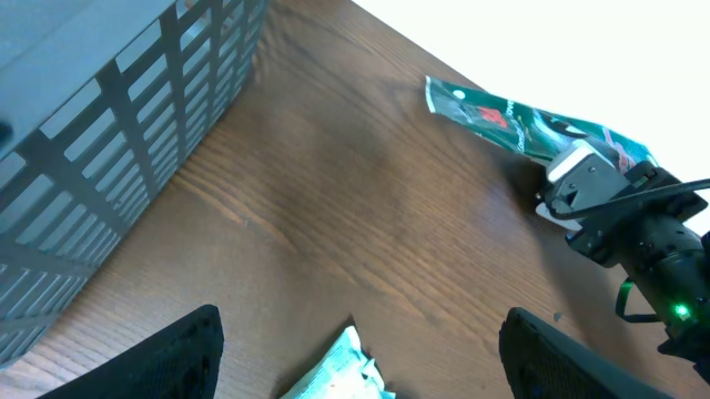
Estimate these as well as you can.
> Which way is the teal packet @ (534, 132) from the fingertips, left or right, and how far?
right by 19.1 cm
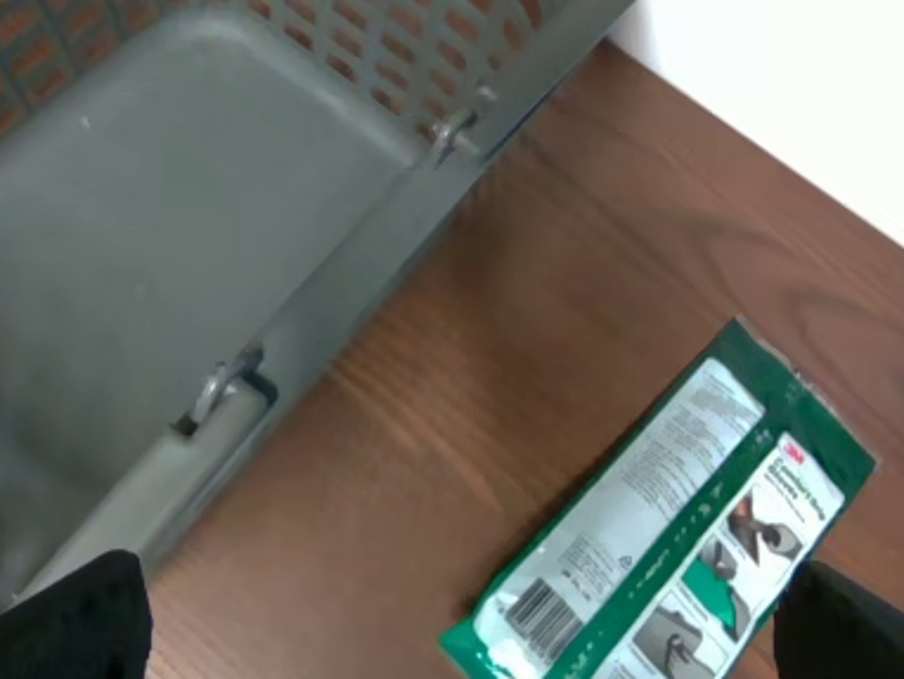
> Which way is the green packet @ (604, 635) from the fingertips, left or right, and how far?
right by 7.4 cm
